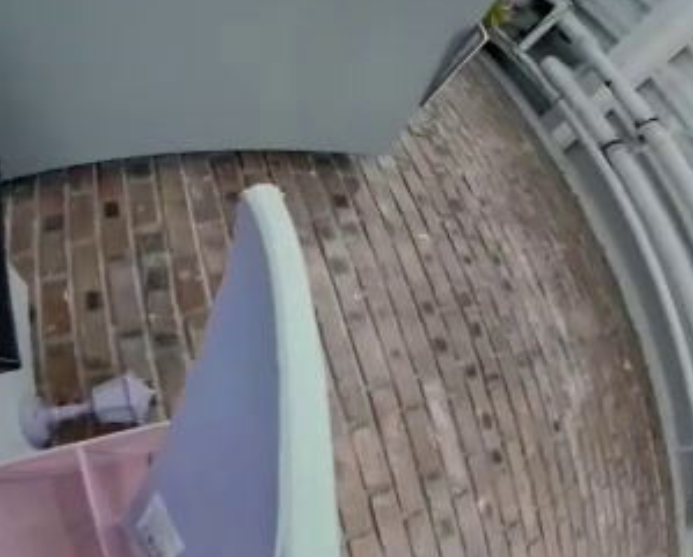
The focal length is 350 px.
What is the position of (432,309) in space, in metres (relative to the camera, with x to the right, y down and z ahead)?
(0.188, 0.063, 0.773)

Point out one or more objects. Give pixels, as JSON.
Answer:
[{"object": "notebook", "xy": [279, 476]}, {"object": "organizer", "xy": [28, 534]}]

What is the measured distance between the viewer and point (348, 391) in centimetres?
59.9

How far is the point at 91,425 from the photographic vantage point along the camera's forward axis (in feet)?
1.26

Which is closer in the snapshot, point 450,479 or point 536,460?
point 450,479

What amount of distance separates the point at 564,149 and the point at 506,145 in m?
0.68

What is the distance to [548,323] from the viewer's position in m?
0.94

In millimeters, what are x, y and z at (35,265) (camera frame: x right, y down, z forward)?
(-531, -61, 490)

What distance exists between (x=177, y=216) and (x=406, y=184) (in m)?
0.57

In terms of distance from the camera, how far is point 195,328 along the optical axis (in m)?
0.55

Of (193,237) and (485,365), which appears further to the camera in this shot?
(485,365)

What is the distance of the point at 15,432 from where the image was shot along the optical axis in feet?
0.98

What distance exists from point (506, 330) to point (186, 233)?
0.75m

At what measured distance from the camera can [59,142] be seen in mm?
498

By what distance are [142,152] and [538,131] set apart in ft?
5.48

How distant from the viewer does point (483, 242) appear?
3.185ft

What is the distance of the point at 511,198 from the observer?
3.796 feet

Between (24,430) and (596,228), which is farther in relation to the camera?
(596,228)
